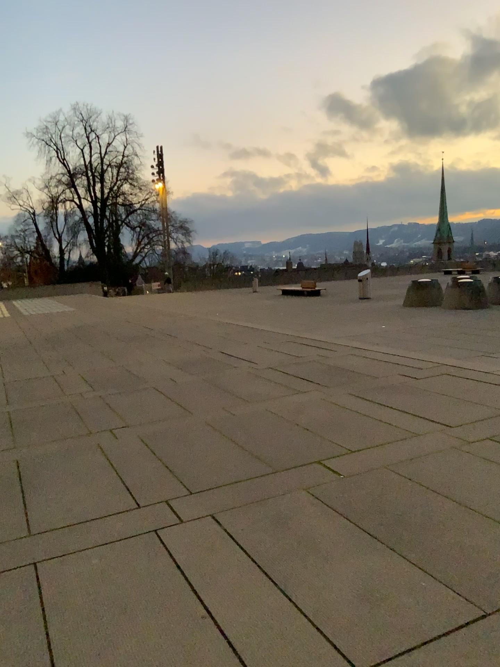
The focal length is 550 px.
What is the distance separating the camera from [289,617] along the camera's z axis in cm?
267

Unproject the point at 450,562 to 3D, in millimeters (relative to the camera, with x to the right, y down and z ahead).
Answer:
(1101, 1291, 3025)

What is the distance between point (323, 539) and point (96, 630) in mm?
1384

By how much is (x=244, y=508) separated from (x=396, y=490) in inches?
42.8

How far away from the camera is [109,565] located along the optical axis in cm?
322

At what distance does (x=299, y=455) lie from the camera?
475 cm

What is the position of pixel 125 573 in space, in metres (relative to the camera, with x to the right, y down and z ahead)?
(-0.70, 1.40, 3.13)

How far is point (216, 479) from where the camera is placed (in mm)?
4371

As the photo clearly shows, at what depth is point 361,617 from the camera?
2635mm

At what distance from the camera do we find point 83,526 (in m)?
3.72

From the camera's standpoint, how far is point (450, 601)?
2.71 m

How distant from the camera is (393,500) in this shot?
380 centimetres

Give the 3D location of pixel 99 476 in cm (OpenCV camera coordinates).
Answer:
(-123, 123, 454)

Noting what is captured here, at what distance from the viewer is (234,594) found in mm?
2881
